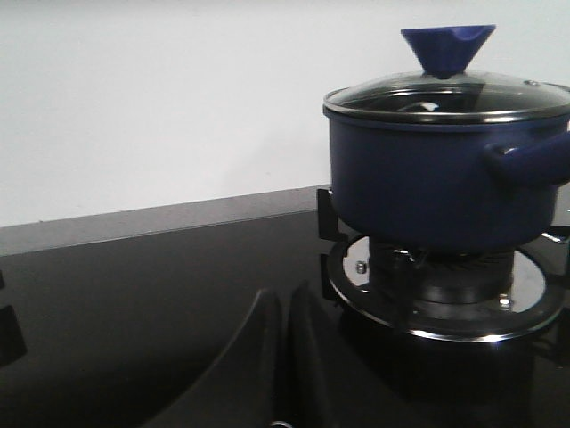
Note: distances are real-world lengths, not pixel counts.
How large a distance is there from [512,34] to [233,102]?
387 millimetres

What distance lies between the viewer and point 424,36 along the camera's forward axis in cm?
27.8

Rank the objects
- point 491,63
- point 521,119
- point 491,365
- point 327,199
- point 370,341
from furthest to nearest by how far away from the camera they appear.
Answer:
point 491,63 > point 327,199 > point 370,341 > point 491,365 > point 521,119

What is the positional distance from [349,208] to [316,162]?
0.294m

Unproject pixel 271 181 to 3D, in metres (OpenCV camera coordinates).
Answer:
(-0.019, -0.020, 0.591)

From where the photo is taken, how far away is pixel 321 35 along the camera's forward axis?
0.547m

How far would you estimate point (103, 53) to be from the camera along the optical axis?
1.635ft

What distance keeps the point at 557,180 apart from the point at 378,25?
40.0cm

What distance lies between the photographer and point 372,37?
1.840 ft

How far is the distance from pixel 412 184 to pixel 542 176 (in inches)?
2.69

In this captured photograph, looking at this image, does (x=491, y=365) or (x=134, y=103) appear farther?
(x=134, y=103)

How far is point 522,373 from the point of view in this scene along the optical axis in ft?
0.867

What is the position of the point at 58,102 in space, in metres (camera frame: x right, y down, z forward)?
(-0.258, -0.106, 0.503)

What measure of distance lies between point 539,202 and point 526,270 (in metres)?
0.100

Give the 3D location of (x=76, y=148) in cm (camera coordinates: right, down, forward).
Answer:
(-24.7, -5.6, 52.2)

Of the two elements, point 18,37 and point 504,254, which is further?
point 18,37

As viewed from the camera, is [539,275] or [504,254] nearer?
[504,254]

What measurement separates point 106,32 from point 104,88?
61mm

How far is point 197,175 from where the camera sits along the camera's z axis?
56.5 cm

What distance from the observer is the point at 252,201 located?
0.558 m

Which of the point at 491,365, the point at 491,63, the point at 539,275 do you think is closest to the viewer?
the point at 491,365

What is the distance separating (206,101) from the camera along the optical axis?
53.9cm

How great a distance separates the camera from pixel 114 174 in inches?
21.31
